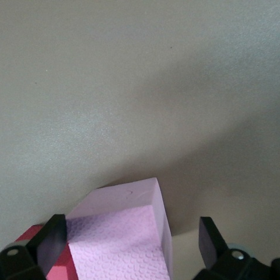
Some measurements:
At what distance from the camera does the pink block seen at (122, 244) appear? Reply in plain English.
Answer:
Roughly 14.4 cm.
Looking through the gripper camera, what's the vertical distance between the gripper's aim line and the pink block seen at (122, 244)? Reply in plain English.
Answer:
Moving 0.1 cm down aligns it.
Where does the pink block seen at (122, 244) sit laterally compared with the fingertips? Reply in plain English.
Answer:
0.6 cm left or so.
